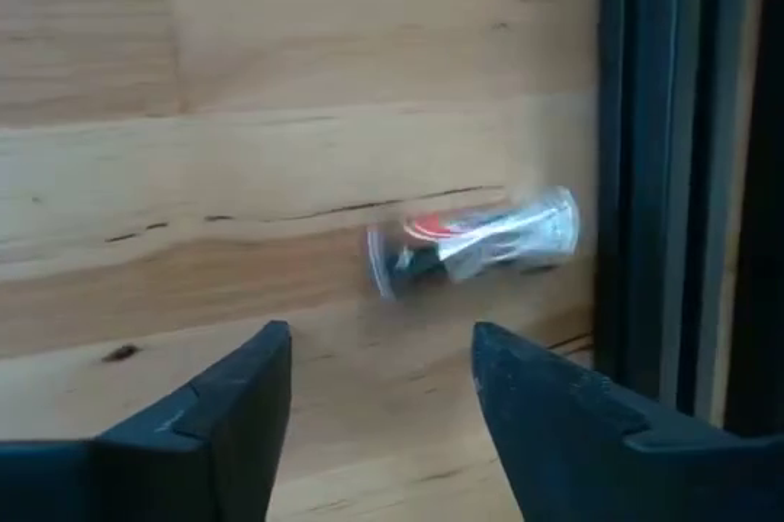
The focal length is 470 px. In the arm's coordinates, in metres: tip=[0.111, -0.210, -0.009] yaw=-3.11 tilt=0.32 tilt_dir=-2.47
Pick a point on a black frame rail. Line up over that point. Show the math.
Black frame rail: pixel (683, 203)
Where the gripper would land: (377, 331)
Gap right in the image ≈ 0.076 m
Gap up in the image ≈ 0.032 m
Image right, in the arm's axes = (cos(yaw), sin(yaw)) = (cos(-3.11), sin(-3.11)) = (-1.000, -0.032)
Image up, in the arm's axes = (-sin(yaw), cos(yaw)) = (0.032, -1.000)
Move = gap right × image right + gap up × image up = 0.076 × (-1.000, -0.032) + 0.032 × (0.032, -1.000) = (-0.075, -0.034) m
Target = tip + move = (0.111, -0.210) + (-0.075, -0.034) = (0.036, -0.244) m
Distance to move = √((-0.075)² + (-0.034)²) = 0.082 m
Lined up before the move (within 0.02 m)? 0.082 ≥ 0.02, so no
